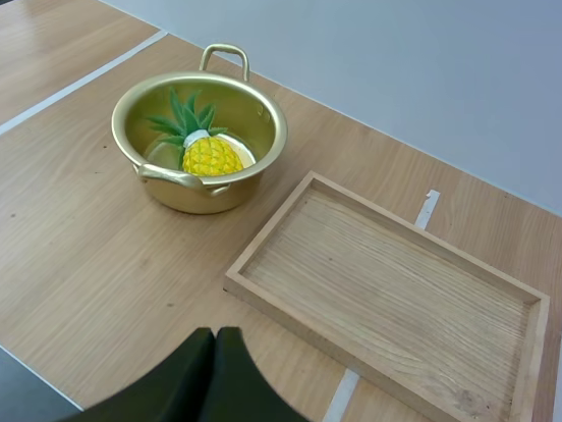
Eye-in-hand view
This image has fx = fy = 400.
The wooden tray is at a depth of 35.5 centimetres.
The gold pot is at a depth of 44.1 centimetres.
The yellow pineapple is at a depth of 37.7 centimetres.
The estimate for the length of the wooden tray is 26.4 centimetres.
